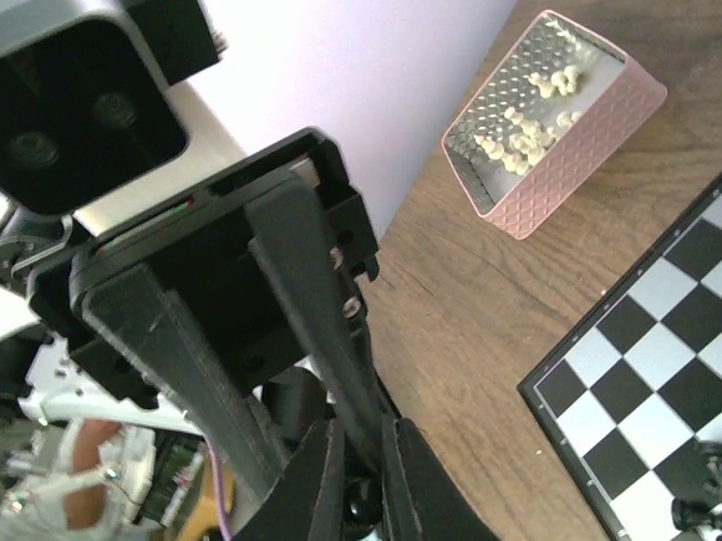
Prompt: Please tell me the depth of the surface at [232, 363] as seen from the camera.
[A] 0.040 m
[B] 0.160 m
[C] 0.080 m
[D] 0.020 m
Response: B

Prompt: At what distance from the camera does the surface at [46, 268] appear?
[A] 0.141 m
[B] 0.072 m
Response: A

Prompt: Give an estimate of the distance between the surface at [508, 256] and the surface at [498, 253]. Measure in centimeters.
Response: 1.6 cm

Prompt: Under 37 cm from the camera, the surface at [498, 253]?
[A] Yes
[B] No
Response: B

